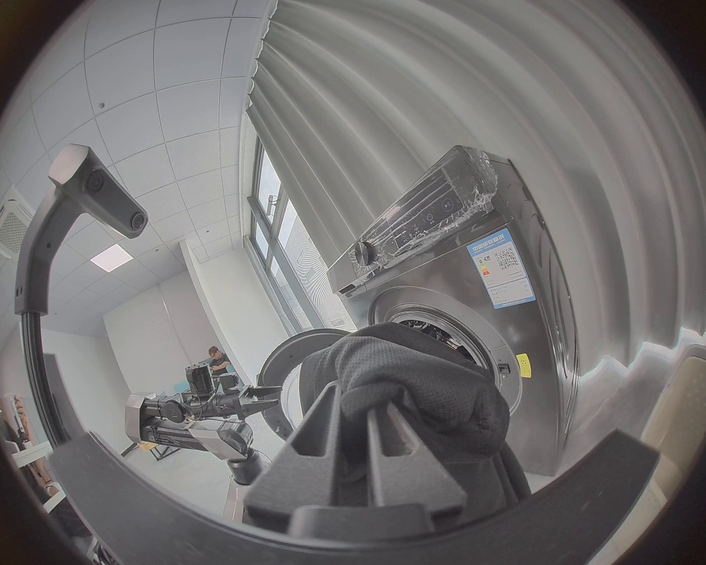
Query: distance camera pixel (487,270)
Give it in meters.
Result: 0.245 m
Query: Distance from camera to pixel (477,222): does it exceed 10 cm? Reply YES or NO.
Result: YES
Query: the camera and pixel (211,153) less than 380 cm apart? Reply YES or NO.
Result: YES
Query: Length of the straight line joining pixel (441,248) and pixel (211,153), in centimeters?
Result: 270.1 cm
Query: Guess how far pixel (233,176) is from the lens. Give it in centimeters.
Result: 220.3 cm
